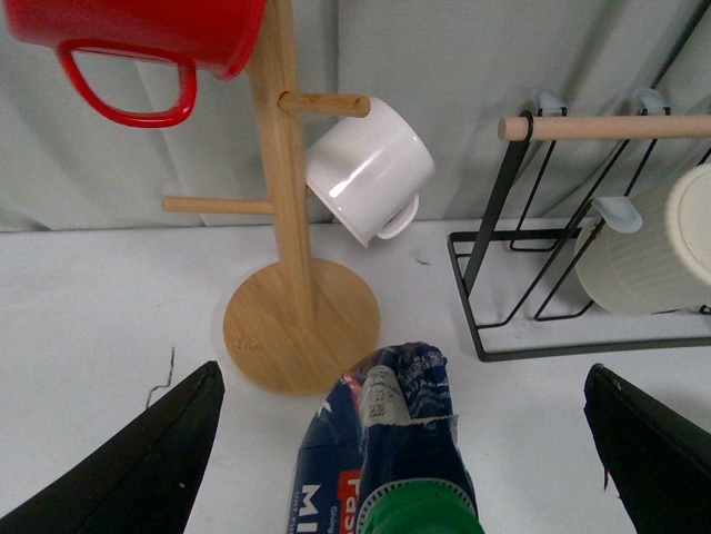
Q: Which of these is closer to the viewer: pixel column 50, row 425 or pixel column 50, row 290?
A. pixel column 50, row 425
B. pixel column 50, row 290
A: A. pixel column 50, row 425
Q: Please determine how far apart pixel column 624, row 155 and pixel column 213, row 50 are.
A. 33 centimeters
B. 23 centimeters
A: A. 33 centimeters
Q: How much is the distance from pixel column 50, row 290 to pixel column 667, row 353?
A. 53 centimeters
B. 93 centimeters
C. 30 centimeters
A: A. 53 centimeters
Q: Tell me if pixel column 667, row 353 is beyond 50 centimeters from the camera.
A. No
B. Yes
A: A. No
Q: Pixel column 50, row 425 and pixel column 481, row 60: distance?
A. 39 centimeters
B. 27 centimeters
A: A. 39 centimeters
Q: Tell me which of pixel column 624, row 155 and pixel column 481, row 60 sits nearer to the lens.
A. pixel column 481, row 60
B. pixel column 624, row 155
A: A. pixel column 481, row 60
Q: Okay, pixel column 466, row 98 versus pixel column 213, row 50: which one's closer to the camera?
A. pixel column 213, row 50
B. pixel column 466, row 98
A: A. pixel column 213, row 50
